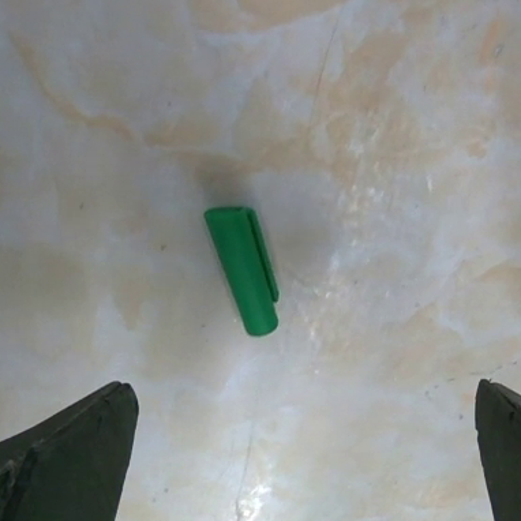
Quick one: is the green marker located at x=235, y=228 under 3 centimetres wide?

yes

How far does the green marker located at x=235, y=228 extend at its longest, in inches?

1.6 inches

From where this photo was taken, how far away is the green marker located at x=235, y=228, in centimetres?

16.7 centimetres

